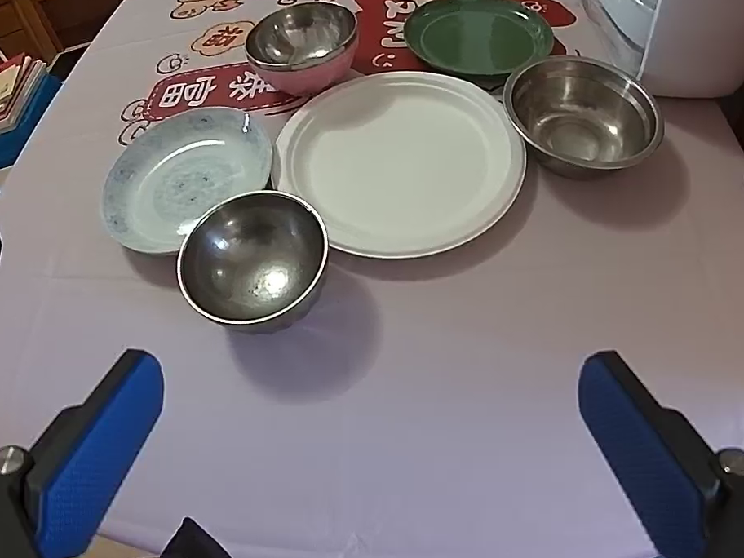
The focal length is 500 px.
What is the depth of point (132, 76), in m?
0.61
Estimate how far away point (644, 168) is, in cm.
42.3
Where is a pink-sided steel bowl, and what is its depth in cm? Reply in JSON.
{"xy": [302, 45], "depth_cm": 52.3}
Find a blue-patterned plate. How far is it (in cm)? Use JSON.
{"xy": [186, 175], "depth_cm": 46.7}
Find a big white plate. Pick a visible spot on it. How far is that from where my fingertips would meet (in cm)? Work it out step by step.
Where the fingertips would meet: pixel (375, 347), depth ≈ 12.9 cm
Big white plate: pixel (402, 163), depth ≈ 45.4 cm
Ahead = object depth − fingertip depth = 45.4 − 12.9 = 32.5 cm
Right of the fingertips ≈ 2.7 cm
Down from the fingertips ≈ -7.8 cm
Distance = √(ahead² + right² + down²) = √(32.5² + 2.7² + (-7.8)²) = 33.5 cm
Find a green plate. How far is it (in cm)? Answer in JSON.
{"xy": [477, 37], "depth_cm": 55.6}
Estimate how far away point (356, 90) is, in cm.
50.5
